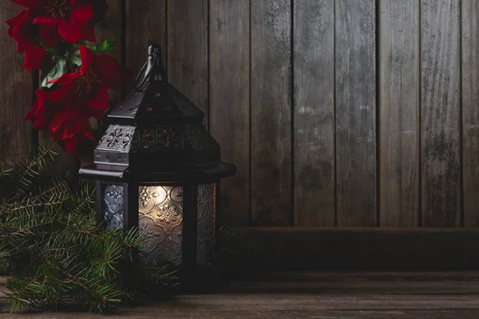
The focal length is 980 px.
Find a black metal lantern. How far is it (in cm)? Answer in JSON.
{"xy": [161, 170], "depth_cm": 100.7}
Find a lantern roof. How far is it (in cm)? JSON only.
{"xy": [156, 134], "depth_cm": 101.5}
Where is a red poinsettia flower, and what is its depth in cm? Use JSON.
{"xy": [90, 81], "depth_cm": 113.6}
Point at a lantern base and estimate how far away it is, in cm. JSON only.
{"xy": [201, 280], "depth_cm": 103.8}
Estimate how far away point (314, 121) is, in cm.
120.2
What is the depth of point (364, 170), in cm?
120.6
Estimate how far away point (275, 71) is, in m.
1.199
